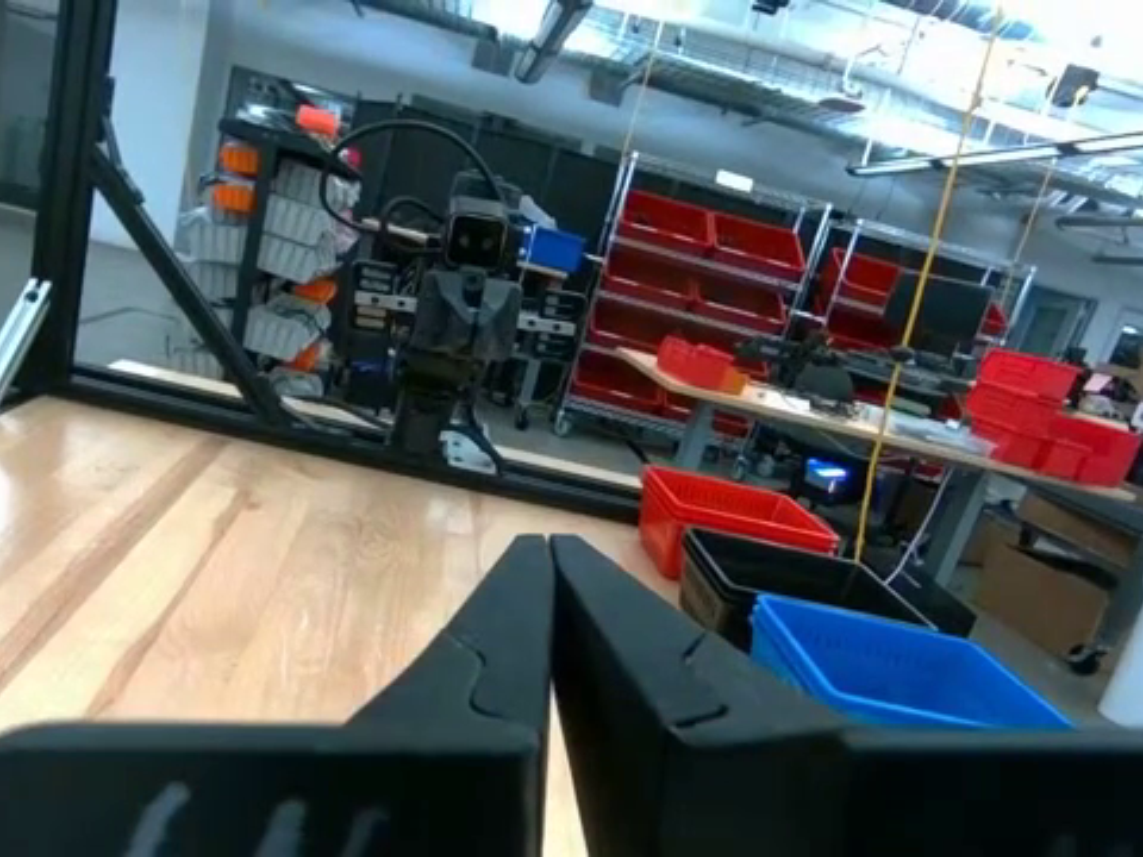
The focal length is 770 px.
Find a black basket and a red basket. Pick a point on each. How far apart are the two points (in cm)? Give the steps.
Black basket: at (787, 572), depth: about 61.3 cm
Red basket: at (665, 222), depth: about 424.1 cm
Offset in the image plane: about 150.2 cm
Depth offset = 424.1 - 61.3 = 362.8 cm
Distance = sqrt(offset in the image plane^2 + depth offset^2) = sqrt(150.2^2 + 362.8^2) = 392.7 cm
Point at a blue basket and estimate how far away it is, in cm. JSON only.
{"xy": [903, 677], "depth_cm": 49.5}
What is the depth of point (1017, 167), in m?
4.859
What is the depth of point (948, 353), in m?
3.653
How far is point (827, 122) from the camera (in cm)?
488.9
